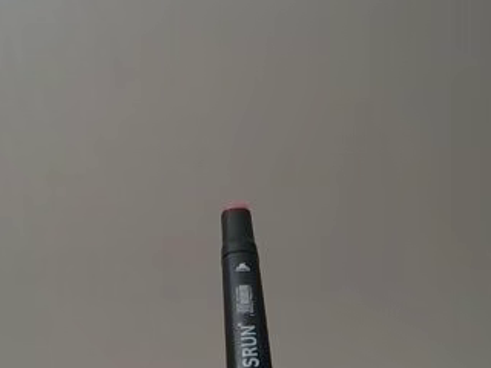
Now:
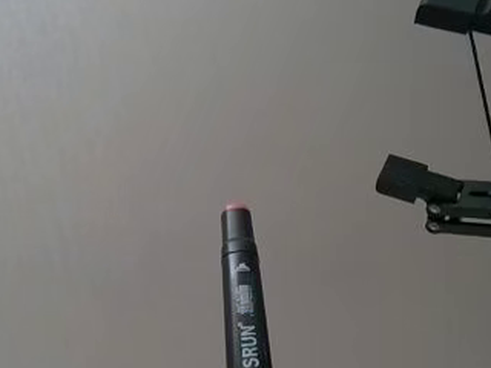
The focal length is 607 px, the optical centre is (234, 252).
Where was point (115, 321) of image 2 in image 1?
[71, 120]
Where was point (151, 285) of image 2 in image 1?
[109, 81]
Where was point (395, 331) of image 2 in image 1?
[377, 141]
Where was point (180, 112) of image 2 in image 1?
out of view
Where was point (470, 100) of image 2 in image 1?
out of view
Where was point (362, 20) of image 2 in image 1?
out of view
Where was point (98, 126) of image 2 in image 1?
out of view
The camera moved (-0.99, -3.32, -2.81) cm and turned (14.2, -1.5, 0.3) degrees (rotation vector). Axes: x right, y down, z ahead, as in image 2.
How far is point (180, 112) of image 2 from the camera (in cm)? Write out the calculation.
Match in image 1: out of view, so can't triangulate
Depth ~ 42.8 cm
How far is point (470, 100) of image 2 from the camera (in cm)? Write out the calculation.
Match in image 1: out of view, so can't triangulate
Depth ~ 50.6 cm
